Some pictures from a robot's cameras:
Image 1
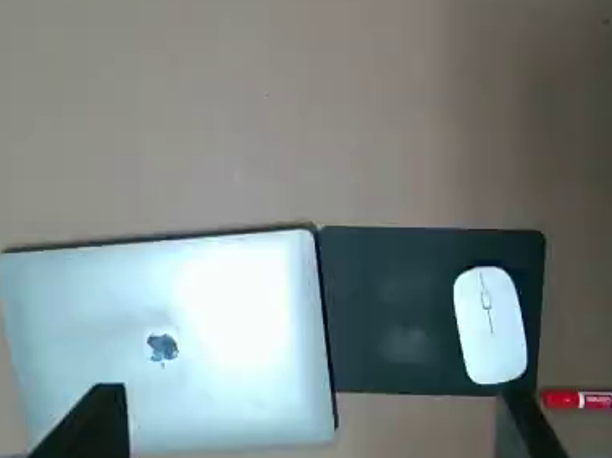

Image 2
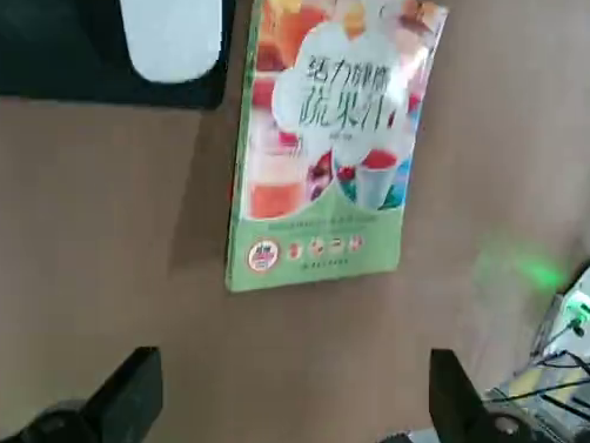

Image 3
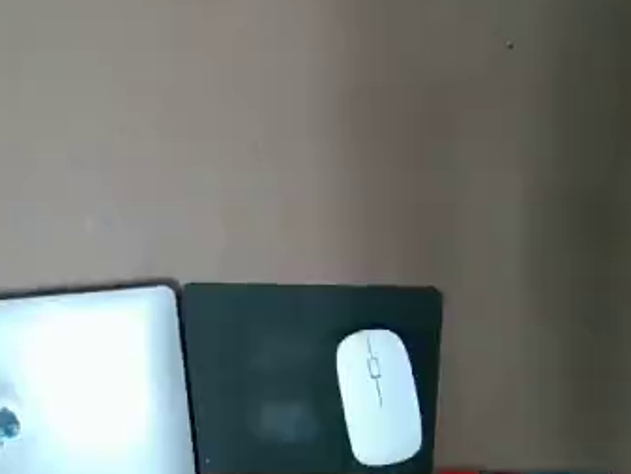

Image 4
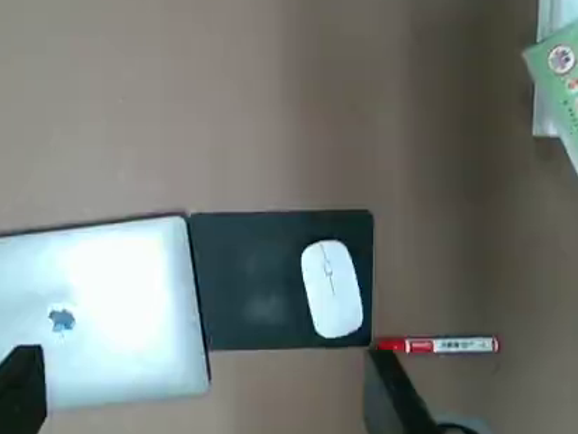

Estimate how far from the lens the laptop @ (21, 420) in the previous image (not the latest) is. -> It's 57.0 centimeters away.
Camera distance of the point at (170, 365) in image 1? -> 61.8 centimeters.
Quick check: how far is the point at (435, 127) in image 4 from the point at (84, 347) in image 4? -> Close to 47.0 centimeters.
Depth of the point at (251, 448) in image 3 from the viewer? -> 59.7 centimeters from the camera.
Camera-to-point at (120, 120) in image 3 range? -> It's roughly 55.0 centimeters from the lens.
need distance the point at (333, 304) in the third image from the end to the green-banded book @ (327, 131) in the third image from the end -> 20.5 centimeters or so.
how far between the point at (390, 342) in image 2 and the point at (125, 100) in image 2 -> Close to 43.9 centimeters.
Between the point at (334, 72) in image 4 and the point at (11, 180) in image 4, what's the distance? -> Looks like 37.6 centimeters.
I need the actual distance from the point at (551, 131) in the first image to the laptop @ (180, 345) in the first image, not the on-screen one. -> I'd say 39.7 centimeters.
